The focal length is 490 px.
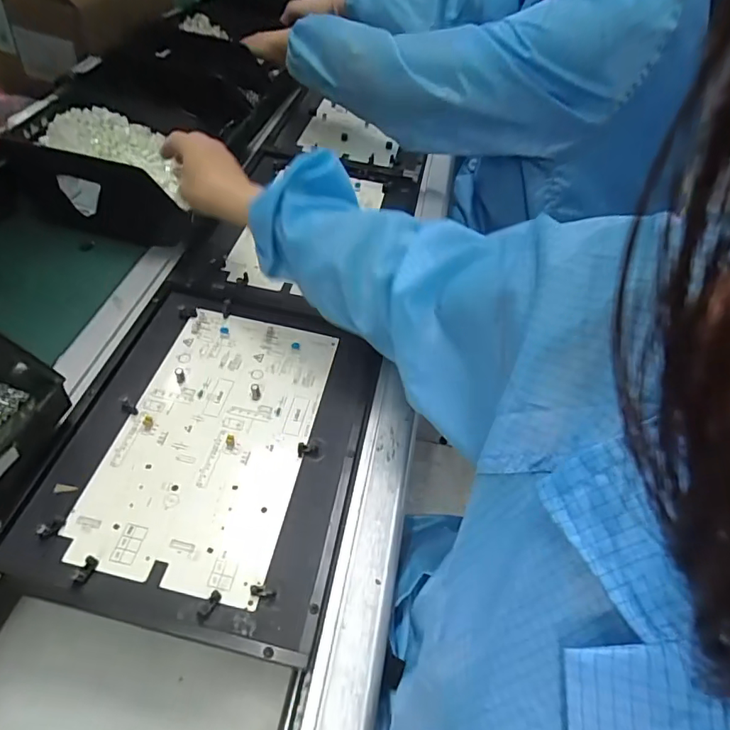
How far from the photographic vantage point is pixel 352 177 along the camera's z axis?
749mm

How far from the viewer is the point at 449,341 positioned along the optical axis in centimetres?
36.4

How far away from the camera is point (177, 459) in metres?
0.444

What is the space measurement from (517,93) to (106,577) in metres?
0.699

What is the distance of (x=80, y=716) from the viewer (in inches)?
15.98

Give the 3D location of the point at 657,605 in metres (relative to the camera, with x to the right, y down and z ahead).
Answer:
(0.100, 0.083, 0.175)

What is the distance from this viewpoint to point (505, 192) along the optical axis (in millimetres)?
778

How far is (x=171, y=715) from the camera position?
0.415 m

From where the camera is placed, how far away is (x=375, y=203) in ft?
2.415

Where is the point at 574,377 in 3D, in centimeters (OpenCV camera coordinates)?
(9.3, 0.6, 22.2)

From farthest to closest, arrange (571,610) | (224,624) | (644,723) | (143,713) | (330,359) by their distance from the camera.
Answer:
(330,359), (143,713), (224,624), (571,610), (644,723)

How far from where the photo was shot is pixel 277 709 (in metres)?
0.424

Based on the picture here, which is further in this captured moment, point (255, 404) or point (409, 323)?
point (255, 404)

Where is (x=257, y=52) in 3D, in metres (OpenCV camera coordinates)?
(-0.174, -0.505, 0.771)

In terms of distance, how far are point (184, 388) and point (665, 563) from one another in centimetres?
42.7

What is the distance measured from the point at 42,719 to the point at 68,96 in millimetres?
656

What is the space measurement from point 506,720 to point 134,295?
51.6 centimetres

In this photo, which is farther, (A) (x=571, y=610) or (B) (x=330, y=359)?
(B) (x=330, y=359)

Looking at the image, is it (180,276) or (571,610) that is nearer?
(571,610)

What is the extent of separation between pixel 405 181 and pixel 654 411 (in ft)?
2.108

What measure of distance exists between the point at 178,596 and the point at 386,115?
26.59 inches

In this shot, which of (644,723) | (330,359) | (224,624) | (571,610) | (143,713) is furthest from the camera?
(330,359)

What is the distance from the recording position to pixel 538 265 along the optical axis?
0.856ft
